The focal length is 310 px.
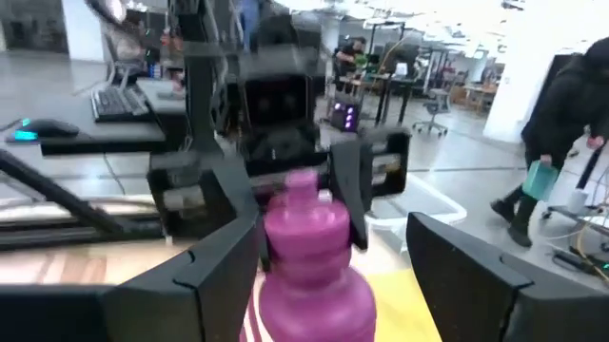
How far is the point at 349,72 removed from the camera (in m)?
5.10

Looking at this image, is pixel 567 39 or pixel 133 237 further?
pixel 567 39

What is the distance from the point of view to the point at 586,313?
0.05 m

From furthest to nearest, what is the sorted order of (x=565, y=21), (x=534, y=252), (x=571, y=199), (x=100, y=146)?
(x=565, y=21)
(x=571, y=199)
(x=534, y=252)
(x=100, y=146)

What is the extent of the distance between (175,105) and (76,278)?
1.958ft

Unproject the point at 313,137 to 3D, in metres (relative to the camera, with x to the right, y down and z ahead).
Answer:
(0.006, -0.025, 0.226)

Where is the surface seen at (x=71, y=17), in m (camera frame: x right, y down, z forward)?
(-3.602, -2.391, 4.761)

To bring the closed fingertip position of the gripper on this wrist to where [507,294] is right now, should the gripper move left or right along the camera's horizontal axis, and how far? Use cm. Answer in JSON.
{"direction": "right", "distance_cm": 2.9}

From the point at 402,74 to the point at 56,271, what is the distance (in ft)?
15.61

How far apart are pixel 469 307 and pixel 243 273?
58 millimetres

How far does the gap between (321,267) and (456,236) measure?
7.9 centimetres

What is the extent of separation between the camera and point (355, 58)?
5.03 m

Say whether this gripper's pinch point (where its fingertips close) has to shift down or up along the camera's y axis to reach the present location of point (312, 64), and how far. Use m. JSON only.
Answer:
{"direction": "up", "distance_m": 0.092}

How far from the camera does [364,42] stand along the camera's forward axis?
5.05m

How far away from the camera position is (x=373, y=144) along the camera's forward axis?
226 millimetres

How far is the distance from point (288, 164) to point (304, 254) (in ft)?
0.28

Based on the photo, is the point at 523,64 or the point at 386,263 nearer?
the point at 386,263

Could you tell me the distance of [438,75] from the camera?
5.48 metres

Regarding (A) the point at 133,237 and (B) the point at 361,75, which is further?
(B) the point at 361,75

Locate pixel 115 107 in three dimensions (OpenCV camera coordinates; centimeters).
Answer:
(-61.6, -20.9, 100.5)

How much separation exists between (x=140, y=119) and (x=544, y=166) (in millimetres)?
2755

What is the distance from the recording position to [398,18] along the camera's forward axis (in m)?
5.08

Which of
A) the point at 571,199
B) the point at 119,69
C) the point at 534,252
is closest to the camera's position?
the point at 534,252

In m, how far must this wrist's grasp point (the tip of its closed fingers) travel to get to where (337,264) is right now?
0.05

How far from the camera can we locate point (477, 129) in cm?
583.1

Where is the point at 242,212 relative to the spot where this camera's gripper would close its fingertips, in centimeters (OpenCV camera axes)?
(-4.5, 0.4, 6.3)

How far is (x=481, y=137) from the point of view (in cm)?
565.8
